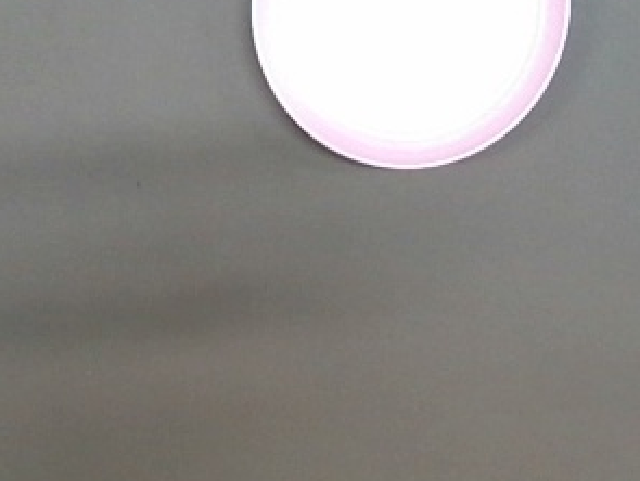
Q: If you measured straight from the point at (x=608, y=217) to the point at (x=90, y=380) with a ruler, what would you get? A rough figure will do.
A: 39 centimeters
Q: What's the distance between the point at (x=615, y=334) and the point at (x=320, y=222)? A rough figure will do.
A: 22 centimeters
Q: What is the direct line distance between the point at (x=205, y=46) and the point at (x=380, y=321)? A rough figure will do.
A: 22 centimeters
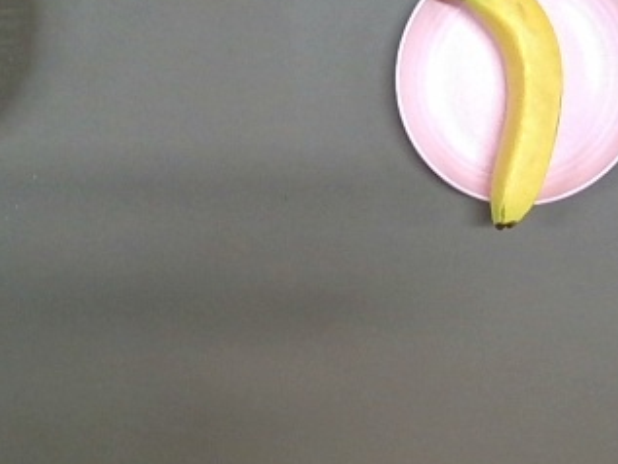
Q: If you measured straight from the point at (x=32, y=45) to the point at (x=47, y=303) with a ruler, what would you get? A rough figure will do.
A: 22 centimeters
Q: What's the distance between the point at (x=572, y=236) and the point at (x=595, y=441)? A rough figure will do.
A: 19 centimeters
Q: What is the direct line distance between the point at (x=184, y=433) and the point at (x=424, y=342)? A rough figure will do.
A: 24 centimeters
